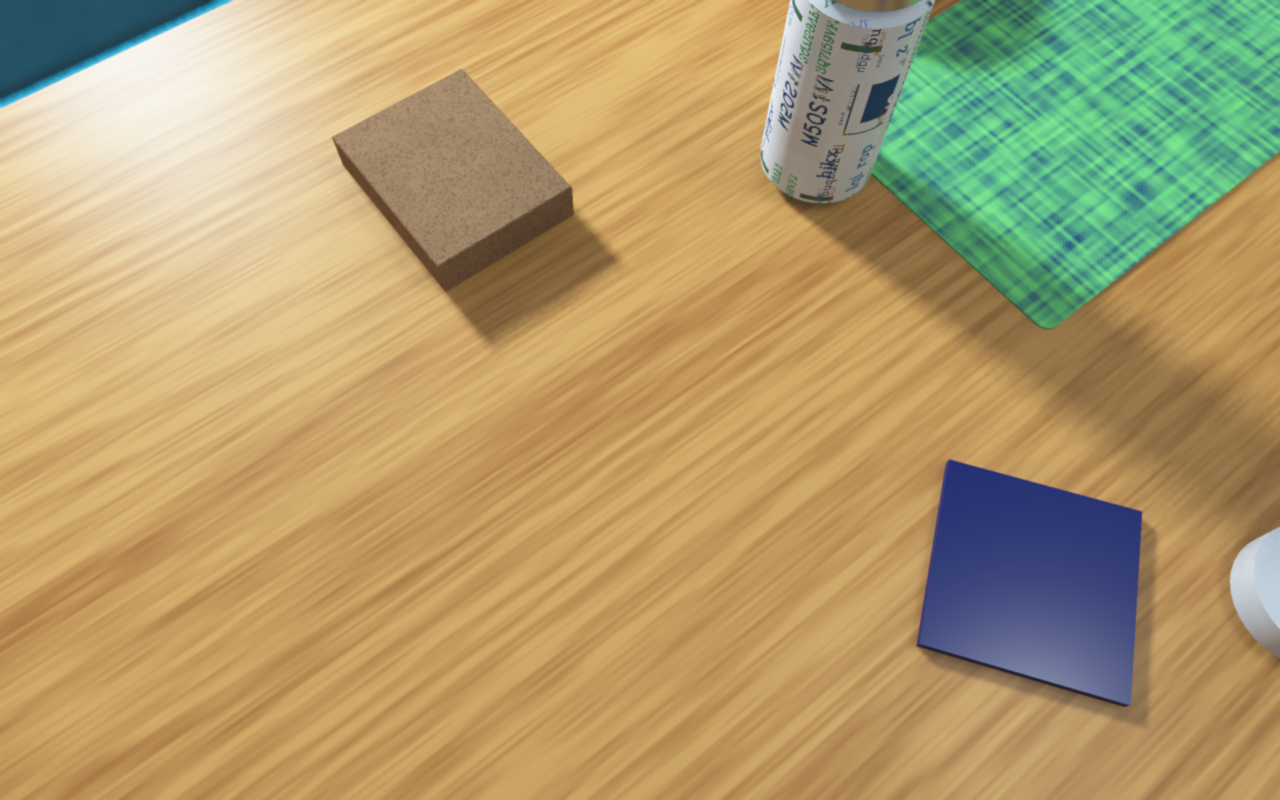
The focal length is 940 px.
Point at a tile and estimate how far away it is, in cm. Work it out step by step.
Position in the image: (1034, 582)
Edge pixels: (931, 554), (1136, 609)
Span in pixels = sqrt((1136 - 931)^2 + (609 - 554)^2) = 212 px
True span: about 9.7 cm
Depth = focal length * true span / span in pixels = 940 * 9.7 / 212 = 43.0 cm
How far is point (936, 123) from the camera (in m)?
0.577
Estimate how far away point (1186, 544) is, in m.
0.463
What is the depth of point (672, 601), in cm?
44.5
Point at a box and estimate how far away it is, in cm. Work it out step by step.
Position in the image: (454, 178)
Edge pixels: (391, 225), (514, 126)
Span in pixels = sqrt((514 - 391)^2 + (225 - 126)^2) = 158 px
True span: about 9.1 cm
Depth = focal length * true span / span in pixels = 940 * 9.1 / 158 = 54.1 cm
